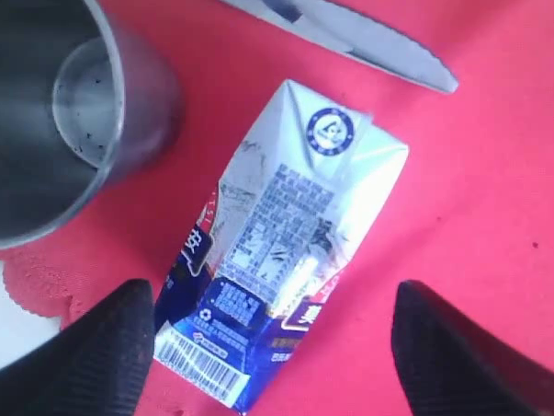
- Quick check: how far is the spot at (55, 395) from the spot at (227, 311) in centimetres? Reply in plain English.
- Just about 7.5 cm.
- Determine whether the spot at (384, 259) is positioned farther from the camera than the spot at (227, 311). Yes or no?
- Yes.
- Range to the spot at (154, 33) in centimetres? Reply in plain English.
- 17.9 cm, roughly.
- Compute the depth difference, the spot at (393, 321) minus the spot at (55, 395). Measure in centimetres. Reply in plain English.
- 5.2 cm farther.
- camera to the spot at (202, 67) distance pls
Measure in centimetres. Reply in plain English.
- Roughly 17.9 cm.
